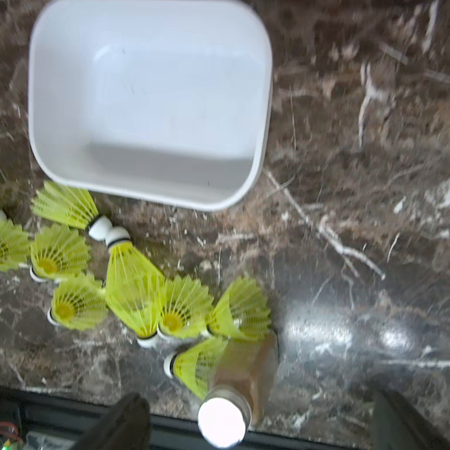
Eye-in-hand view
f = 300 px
My fingers vs the shuttlecock at (240, 315): how far apart, left to right, in millimeters?

left by 23

Estimate the camera's range to the shuttlecock at (240, 315). Measure in millimeters. Number only.

306

